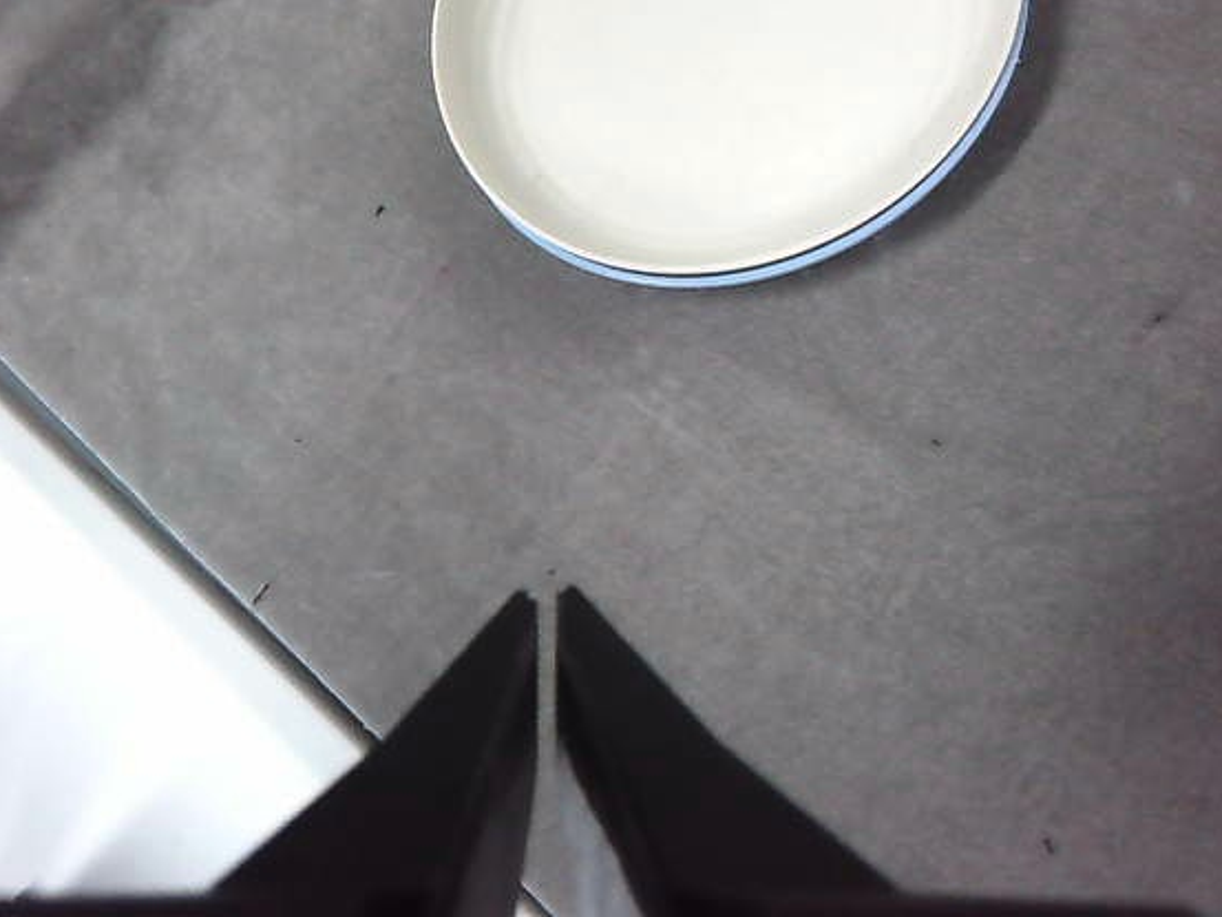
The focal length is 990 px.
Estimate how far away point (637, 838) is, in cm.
7.2
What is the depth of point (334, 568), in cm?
36.5
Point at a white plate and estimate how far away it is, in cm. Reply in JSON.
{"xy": [728, 54], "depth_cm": 36.7}
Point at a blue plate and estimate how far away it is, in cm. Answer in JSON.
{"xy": [770, 270], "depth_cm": 32.4}
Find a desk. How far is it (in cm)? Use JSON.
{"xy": [812, 564], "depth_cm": 31.1}
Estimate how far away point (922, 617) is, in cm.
29.6
